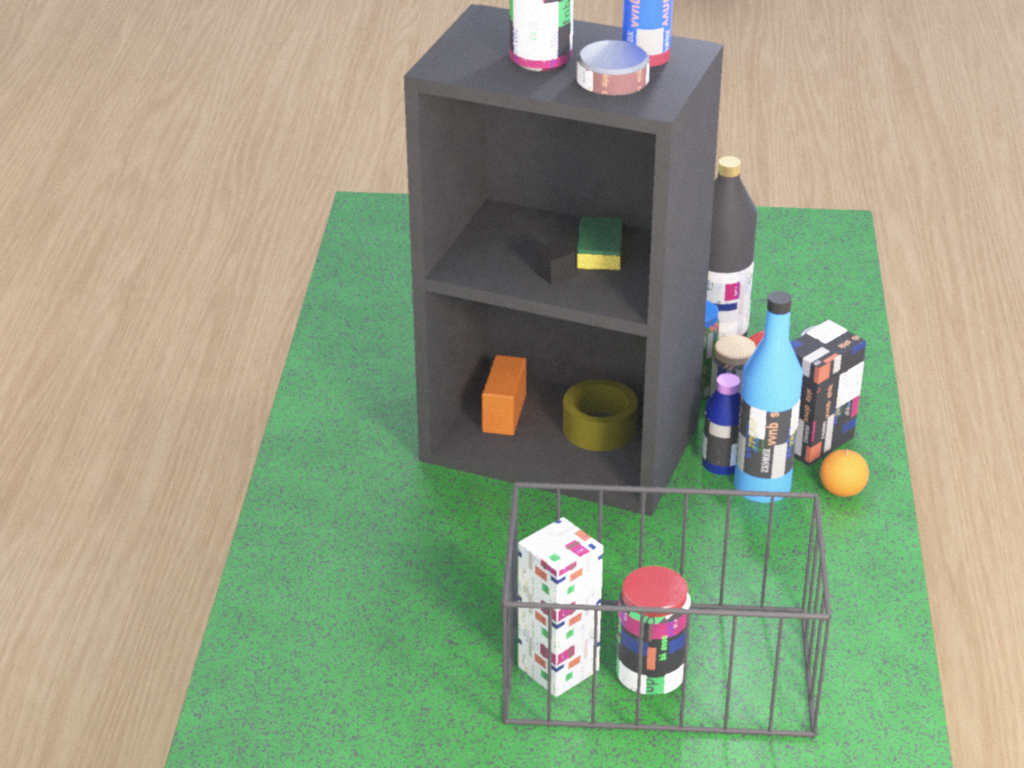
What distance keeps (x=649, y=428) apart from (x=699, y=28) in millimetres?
2892

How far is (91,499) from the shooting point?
3549mm

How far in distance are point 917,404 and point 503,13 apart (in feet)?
5.399

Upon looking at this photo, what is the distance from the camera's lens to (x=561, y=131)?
8.255 ft

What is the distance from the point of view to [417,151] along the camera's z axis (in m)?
2.350

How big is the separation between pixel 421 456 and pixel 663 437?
345mm

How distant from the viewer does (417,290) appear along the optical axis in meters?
2.472

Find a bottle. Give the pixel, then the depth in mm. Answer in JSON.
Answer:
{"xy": [769, 407], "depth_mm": 2472}

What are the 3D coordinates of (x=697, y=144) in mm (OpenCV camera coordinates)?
(225, -291, 2342)

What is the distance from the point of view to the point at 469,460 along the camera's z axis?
8.563ft

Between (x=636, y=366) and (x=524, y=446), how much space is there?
0.649ft

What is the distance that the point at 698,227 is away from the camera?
8.014ft

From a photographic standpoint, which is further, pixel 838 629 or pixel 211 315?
pixel 211 315

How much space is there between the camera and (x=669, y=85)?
2.275 m

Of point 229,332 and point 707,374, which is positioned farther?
point 229,332

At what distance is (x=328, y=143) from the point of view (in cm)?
464.4

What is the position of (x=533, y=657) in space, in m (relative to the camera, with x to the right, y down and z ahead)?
(0.025, 0.323, 2.275)

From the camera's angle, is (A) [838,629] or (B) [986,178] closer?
(A) [838,629]
